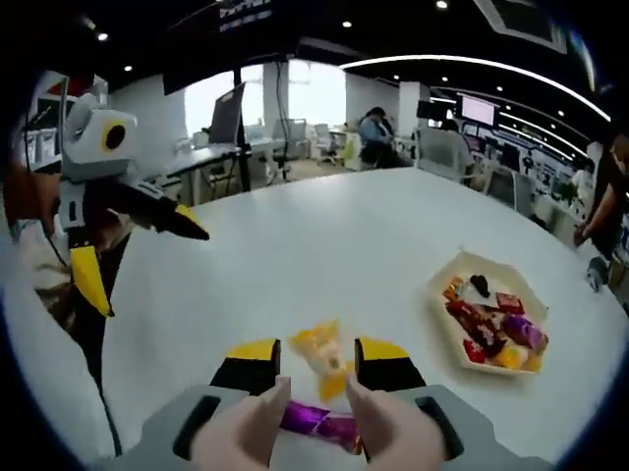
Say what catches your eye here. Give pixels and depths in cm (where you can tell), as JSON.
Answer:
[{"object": "yellow candy", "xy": [322, 355], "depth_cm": 16.2}, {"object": "purple candy", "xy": [315, 423]}, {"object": "white table", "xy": [324, 255], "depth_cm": 31.3}]

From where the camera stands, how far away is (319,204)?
48.1 centimetres

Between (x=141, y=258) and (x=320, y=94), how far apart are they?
5.413 m

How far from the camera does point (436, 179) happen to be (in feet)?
2.594

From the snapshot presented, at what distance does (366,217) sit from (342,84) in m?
5.683

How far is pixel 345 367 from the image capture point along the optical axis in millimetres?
153

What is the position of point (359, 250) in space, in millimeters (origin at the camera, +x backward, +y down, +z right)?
(-326, 12, 65)

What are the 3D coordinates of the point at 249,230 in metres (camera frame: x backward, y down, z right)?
(-0.377, -0.025, -0.130)

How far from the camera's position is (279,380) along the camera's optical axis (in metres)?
0.069

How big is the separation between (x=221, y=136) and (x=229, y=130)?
0.269 feet

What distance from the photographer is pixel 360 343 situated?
97mm

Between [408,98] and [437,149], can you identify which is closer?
[437,149]

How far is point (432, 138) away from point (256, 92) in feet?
13.120

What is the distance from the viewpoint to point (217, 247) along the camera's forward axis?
1.073 ft

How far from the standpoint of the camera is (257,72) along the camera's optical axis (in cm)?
328.9

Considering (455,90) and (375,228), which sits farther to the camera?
(455,90)

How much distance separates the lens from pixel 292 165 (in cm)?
403.4
